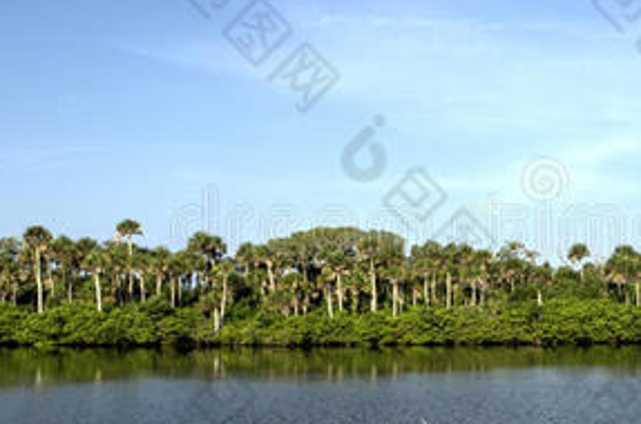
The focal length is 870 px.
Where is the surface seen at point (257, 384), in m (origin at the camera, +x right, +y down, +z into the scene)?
(-3.88, 11.22, 57.15)

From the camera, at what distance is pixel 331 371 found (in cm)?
6527

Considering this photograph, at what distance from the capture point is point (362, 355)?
79.1 metres

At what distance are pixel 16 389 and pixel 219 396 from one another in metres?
13.0

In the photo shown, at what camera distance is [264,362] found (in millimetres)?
72744

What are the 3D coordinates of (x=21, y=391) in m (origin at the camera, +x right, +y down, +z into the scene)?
(-17.57, 10.75, 54.64)

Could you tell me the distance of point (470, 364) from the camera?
69813 millimetres

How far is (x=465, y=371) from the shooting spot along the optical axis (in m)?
64.7

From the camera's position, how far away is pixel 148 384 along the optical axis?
5810cm

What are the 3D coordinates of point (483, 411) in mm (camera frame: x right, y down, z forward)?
(8493, 10429, 44448)

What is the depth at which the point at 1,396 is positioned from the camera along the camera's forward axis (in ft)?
172

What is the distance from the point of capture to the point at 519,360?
7338 centimetres

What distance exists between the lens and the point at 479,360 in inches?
2895
